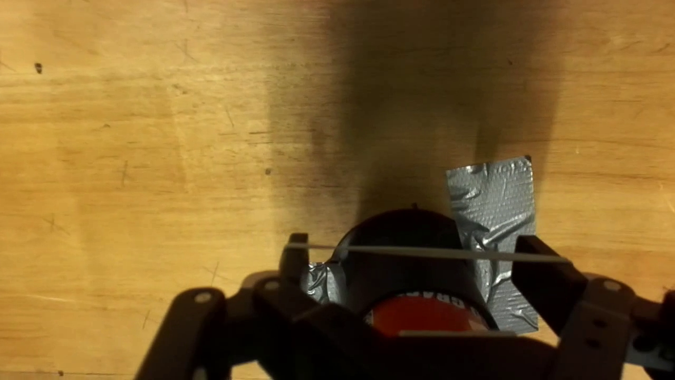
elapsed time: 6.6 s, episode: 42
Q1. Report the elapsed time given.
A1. 6.6 s

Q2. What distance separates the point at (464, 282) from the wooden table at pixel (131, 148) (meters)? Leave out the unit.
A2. 0.207

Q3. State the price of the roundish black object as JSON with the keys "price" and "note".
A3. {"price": null, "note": "The price can't be told from the photo."}

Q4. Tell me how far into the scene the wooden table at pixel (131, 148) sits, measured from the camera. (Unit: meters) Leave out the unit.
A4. 0.236

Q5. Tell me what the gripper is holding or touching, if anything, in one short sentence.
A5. A thin, pale band is stretched between its two fingers.

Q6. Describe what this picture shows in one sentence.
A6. A black gripper with a thin, pale band stretched between its fingers is above a round black object with a red center, which has silver tape beside it on a light wooden surface.

